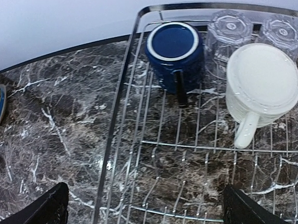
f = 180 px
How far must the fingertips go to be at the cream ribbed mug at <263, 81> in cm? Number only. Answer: 18.0
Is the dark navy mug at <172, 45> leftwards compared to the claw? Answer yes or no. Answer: No
